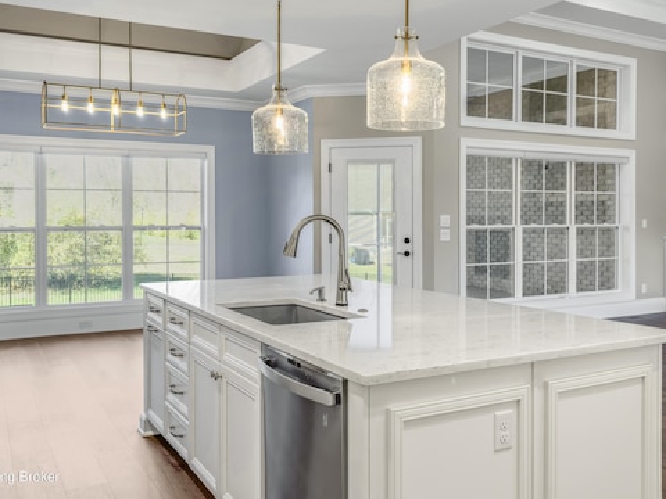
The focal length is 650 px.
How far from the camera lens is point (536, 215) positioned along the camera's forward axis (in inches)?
276

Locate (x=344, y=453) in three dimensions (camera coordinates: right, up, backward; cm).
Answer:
(3, -57, -180)

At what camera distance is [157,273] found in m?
7.49

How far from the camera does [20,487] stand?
10.1ft

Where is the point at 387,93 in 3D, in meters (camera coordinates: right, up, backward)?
(0.20, 0.56, -2.35)

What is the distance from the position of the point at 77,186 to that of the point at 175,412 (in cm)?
446

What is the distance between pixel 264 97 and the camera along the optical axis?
7.37 m

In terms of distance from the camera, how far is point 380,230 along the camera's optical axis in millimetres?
6506

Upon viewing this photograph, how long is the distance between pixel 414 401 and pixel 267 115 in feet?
6.52

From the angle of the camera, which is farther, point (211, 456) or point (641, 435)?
point (211, 456)

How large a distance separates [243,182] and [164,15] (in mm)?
3335

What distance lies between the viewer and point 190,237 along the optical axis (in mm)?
7631

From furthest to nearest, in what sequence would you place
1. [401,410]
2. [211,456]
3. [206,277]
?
[206,277] → [211,456] → [401,410]

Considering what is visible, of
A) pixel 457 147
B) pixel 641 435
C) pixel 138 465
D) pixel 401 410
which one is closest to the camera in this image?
pixel 401 410

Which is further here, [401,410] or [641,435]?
[641,435]

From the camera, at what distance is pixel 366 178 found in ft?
21.5

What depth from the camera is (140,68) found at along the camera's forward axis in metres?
6.71

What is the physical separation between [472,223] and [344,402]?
16.6 feet

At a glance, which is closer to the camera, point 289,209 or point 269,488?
point 269,488

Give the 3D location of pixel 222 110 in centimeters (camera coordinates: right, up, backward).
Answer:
(-126, 160, -758)

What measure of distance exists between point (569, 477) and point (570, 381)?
30 cm

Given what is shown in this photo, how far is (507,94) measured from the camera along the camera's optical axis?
6.73m

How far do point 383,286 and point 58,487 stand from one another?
6.17 ft
